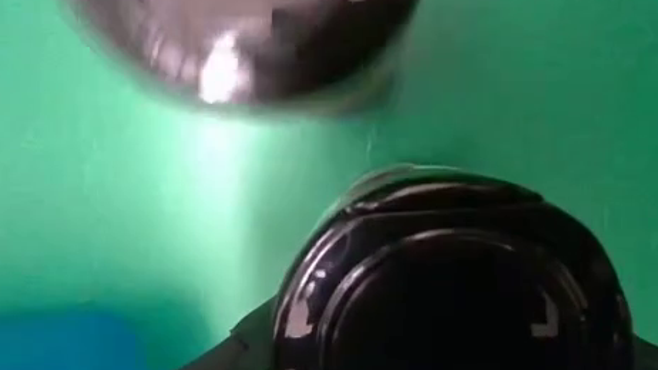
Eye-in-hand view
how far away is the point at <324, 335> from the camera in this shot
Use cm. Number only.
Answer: 6.0
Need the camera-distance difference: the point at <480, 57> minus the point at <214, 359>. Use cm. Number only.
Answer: 8.6
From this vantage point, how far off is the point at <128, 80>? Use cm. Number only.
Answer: 15.8
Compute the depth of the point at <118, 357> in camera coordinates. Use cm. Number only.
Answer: 16.4
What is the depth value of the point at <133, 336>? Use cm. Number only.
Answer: 17.1
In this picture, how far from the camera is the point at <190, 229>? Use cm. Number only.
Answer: 16.5
